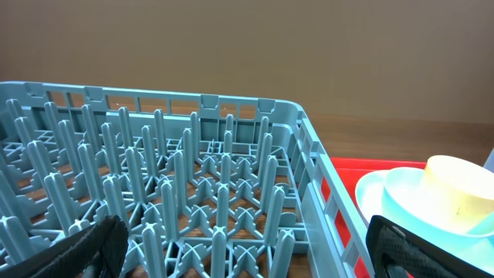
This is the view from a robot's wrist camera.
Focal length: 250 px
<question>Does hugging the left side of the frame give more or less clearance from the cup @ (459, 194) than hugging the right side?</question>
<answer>more</answer>
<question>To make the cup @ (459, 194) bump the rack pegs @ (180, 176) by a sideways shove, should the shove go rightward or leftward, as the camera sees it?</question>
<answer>leftward</answer>
